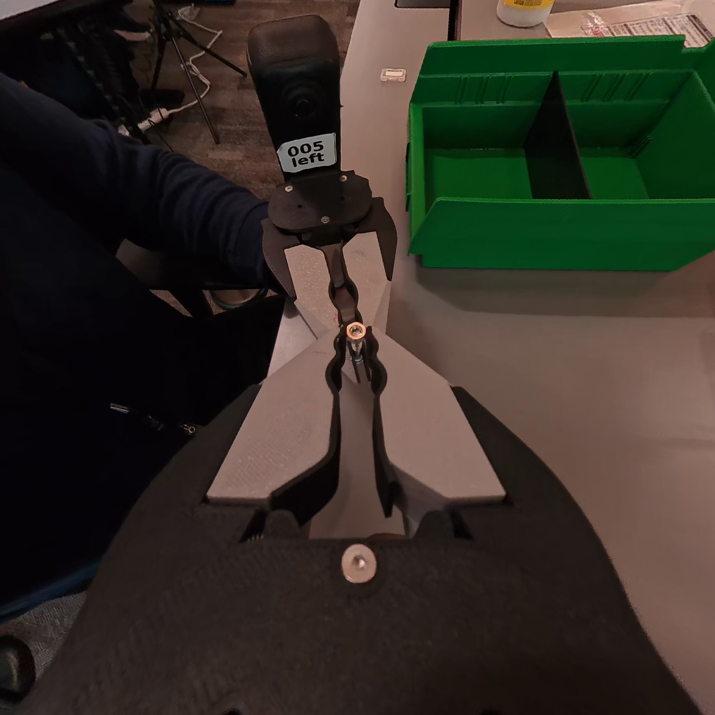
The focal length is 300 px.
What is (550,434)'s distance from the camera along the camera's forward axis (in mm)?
267

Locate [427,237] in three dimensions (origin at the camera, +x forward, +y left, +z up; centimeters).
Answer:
(27.8, -6.5, 11.2)

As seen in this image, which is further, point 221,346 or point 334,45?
point 221,346

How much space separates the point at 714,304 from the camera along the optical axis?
0.303m

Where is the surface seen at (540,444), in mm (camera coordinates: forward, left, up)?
(264, -161, -77)

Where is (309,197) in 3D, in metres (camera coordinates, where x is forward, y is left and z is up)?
(0.212, 0.034, 0.113)

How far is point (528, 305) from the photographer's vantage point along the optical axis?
12.28 inches

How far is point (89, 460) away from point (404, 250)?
1.193ft

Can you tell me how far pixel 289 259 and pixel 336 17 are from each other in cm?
274.3

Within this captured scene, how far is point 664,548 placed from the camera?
23.3 cm

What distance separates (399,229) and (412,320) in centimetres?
12.0

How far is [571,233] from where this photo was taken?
0.264 m

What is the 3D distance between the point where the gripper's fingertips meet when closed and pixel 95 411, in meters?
0.258

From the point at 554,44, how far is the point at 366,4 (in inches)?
17.00

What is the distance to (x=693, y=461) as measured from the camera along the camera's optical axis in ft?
0.832

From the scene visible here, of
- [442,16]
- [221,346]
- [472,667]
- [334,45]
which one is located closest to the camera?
[472,667]

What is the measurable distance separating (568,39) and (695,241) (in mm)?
230

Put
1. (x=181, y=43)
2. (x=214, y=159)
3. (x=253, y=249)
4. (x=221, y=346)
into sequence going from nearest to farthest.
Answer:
(x=253, y=249) < (x=221, y=346) < (x=214, y=159) < (x=181, y=43)

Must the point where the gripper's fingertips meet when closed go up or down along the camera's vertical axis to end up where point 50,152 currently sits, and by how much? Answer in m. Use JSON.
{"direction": "up", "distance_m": 0.173}

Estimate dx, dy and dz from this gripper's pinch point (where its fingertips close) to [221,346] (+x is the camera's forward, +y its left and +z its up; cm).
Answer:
(31.2, 21.0, 0.4)

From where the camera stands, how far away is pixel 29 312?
0.226m

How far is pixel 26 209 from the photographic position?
241 mm

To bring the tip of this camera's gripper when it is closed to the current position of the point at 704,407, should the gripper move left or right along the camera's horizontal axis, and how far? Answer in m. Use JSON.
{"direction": "right", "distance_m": 0.311}

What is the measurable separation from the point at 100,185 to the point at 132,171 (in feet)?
0.120

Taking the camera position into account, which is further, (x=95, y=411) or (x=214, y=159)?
(x=214, y=159)

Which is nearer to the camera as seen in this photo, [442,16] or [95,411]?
[95,411]

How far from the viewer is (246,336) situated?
0.495m
